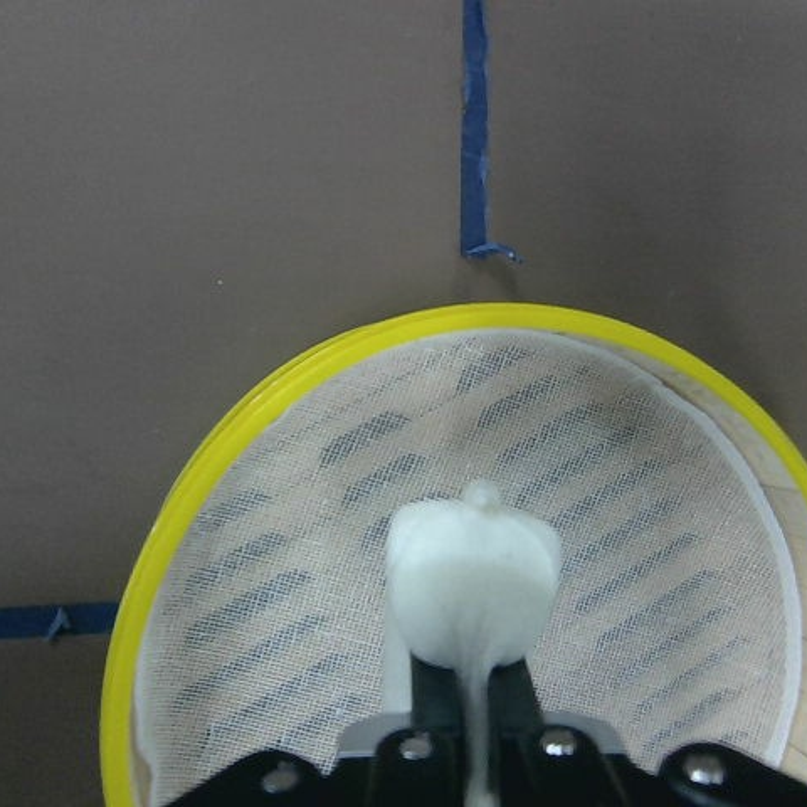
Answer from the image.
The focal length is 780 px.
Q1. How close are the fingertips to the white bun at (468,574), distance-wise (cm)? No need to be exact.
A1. 2 centimetres.

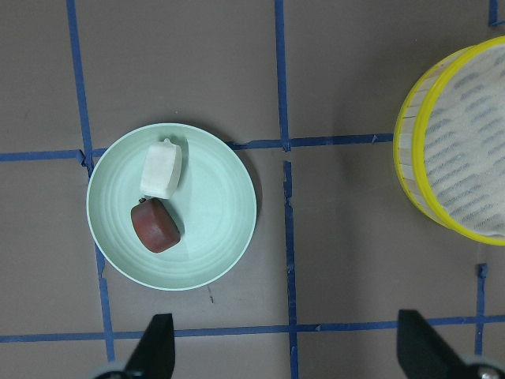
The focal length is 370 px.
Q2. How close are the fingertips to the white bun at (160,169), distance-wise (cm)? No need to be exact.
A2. 29 centimetres.

